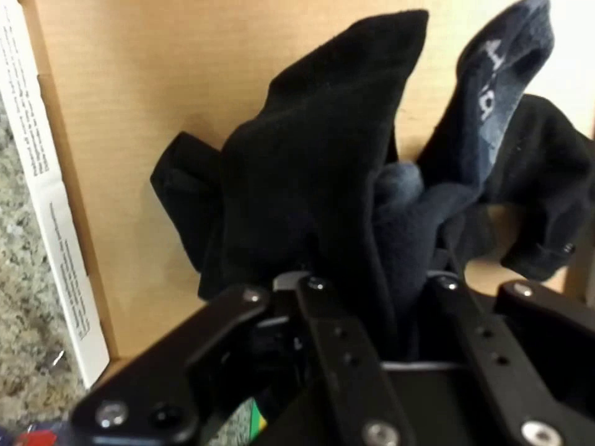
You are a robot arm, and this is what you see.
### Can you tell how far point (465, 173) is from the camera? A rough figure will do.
About 13 cm.

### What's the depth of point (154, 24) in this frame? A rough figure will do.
About 28 cm.

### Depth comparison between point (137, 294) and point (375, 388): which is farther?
Point (137, 294).

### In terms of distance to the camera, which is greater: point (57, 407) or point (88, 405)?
Point (57, 407).

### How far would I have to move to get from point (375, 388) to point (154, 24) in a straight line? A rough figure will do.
About 28 cm.

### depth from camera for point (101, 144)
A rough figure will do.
About 31 cm.

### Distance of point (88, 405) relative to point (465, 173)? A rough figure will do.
About 11 cm.

